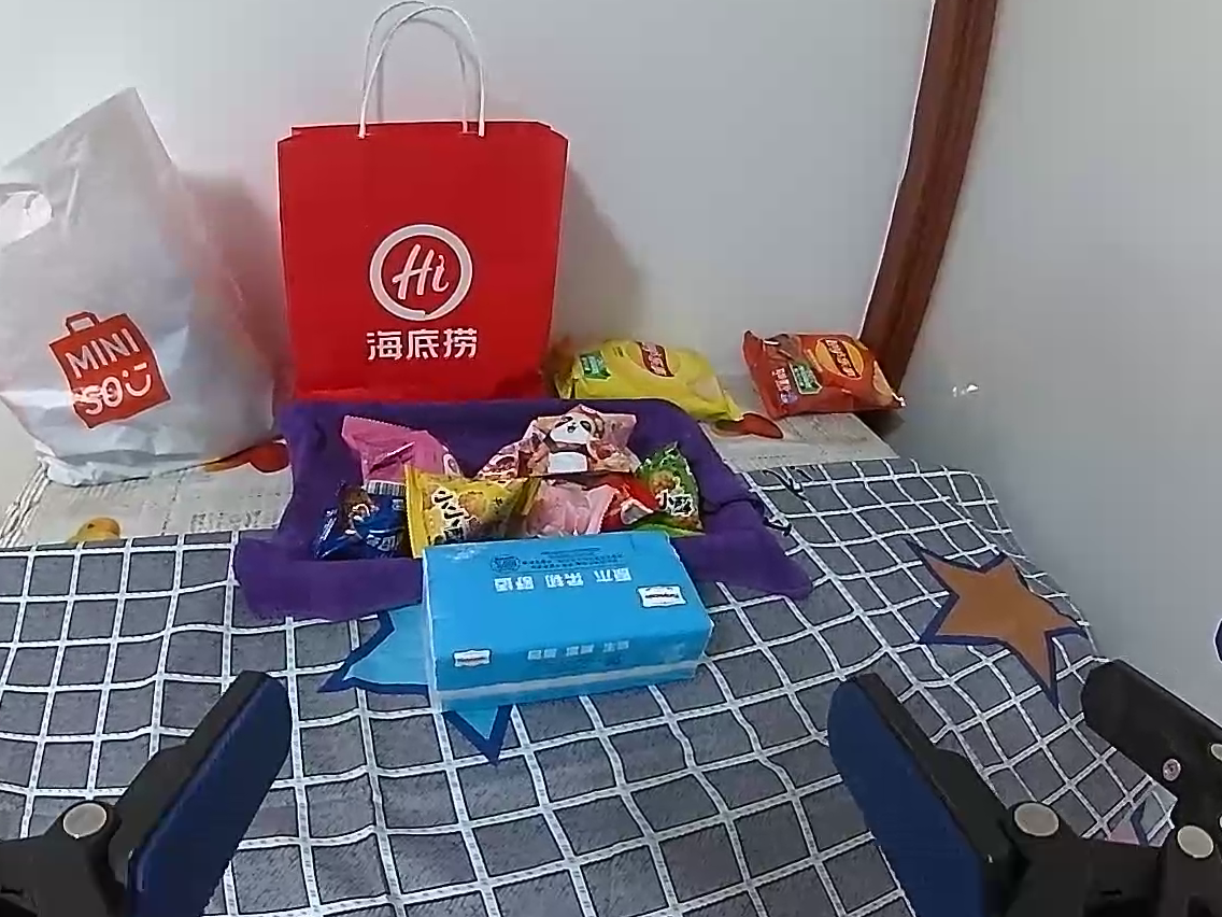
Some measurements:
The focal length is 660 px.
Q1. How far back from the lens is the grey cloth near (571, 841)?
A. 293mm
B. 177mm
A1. A.

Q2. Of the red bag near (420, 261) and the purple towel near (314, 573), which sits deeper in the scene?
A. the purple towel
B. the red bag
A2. B.

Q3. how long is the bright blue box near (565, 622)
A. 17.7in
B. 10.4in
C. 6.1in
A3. C.

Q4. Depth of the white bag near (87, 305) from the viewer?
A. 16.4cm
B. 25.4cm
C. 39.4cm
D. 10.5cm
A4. C.

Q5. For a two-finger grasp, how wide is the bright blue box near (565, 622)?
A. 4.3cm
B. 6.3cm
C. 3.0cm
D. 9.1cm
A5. D.

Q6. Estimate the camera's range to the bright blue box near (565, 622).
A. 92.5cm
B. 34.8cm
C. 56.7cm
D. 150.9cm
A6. B.

